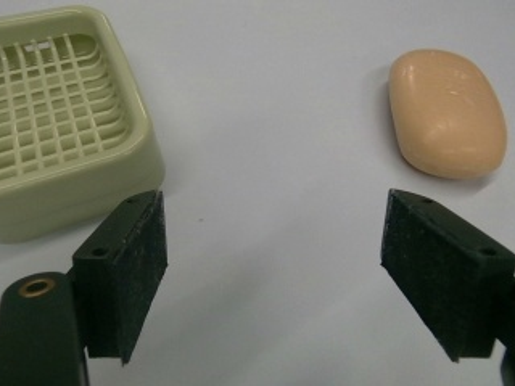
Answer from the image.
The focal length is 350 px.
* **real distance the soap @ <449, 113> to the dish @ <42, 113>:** 8.0 in
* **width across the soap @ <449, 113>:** 2.2 in
